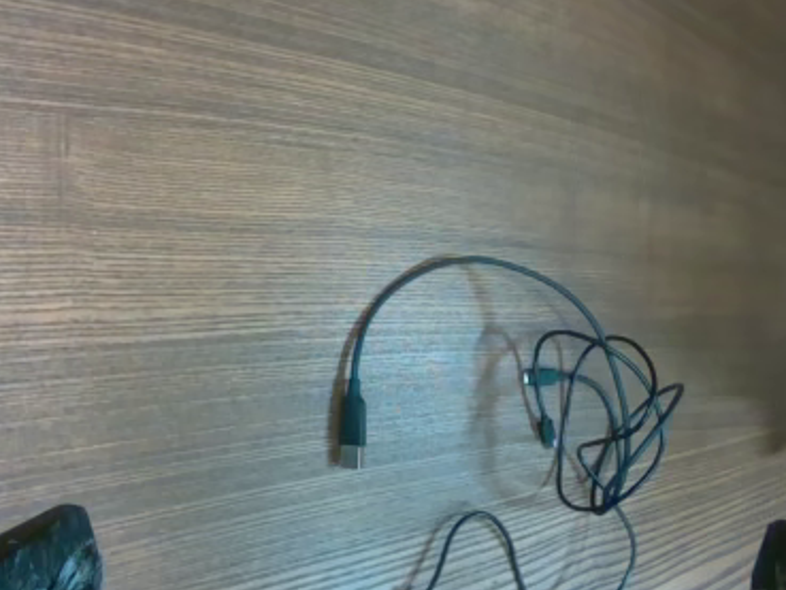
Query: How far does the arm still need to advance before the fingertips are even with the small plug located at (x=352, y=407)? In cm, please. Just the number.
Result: 24.8
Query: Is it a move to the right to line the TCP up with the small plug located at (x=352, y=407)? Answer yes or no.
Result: no
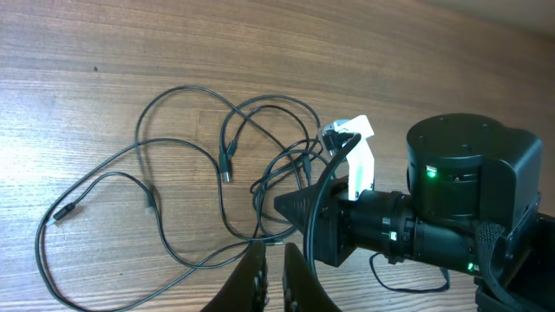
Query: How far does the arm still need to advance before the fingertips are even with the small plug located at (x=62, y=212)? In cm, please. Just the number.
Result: 17.5
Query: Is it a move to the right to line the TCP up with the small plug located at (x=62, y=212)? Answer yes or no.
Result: no
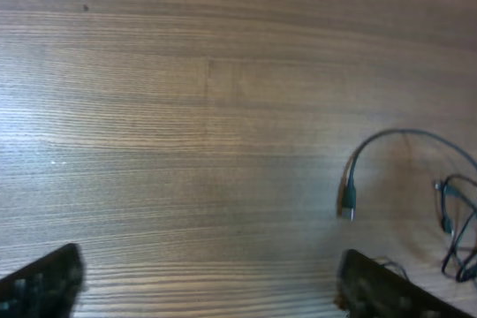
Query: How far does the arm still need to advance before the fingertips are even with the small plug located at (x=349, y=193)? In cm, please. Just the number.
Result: 22.3
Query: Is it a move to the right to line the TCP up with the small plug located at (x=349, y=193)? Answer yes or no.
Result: yes
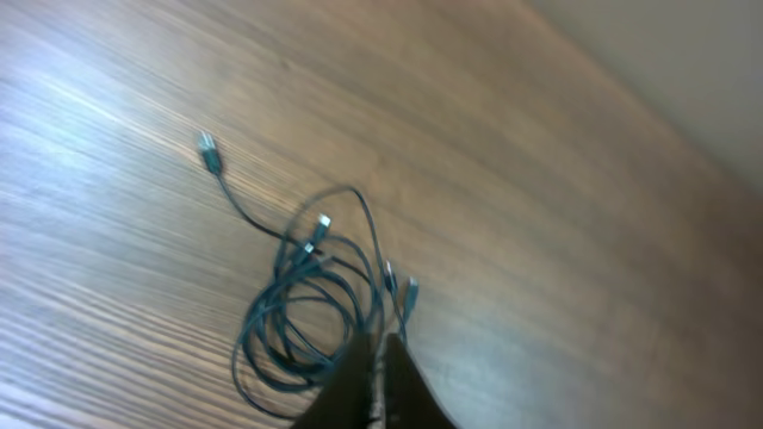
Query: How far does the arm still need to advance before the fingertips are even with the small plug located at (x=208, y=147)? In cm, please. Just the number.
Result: 26.1
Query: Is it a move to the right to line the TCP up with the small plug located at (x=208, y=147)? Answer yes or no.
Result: no
